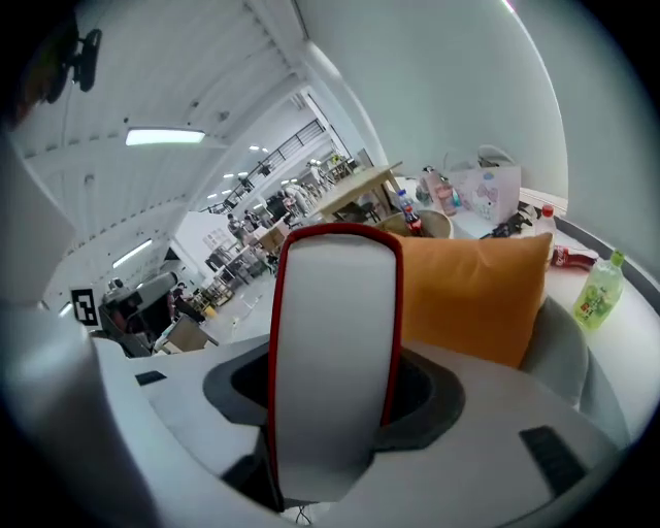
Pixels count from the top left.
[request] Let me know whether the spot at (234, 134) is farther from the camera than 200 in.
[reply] No
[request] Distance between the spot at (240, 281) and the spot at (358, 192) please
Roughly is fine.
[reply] Roughly 448 cm
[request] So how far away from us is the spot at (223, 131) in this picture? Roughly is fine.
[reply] Roughly 214 cm
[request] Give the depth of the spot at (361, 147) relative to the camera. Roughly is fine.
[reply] Roughly 197 cm
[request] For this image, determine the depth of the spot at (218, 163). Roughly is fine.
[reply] Roughly 262 cm
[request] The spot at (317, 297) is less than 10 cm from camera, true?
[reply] Yes
